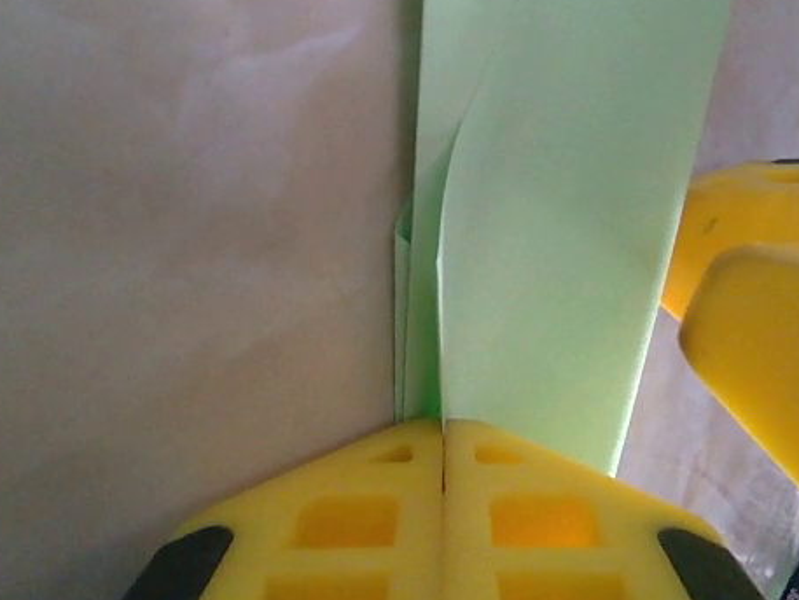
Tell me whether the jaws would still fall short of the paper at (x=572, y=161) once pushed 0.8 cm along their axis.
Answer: Yes
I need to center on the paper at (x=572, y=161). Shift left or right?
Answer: Right
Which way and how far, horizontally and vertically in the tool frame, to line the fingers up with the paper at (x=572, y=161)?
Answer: Right: 1.8 cm, up: 3.5 cm
